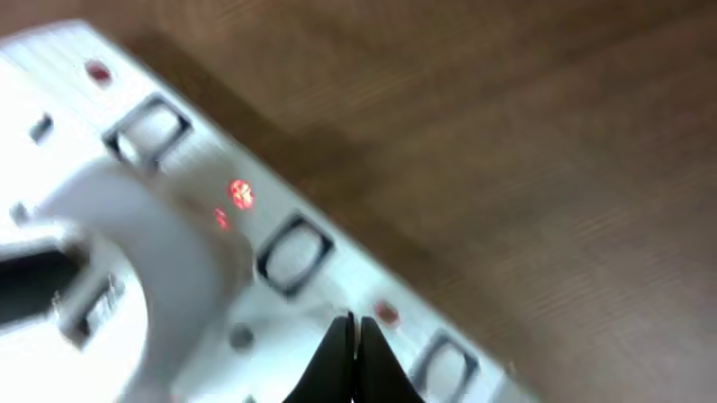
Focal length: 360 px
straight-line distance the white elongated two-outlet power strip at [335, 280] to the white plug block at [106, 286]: 5.5 centimeters
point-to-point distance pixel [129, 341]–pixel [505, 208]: 11.1 centimeters
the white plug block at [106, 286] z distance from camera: 6.6 centimeters
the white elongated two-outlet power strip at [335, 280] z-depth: 10.3 centimeters
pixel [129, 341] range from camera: 6.7 centimeters
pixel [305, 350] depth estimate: 10.0 centimeters
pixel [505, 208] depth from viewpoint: 12.2 centimeters
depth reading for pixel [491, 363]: 10.7 centimeters
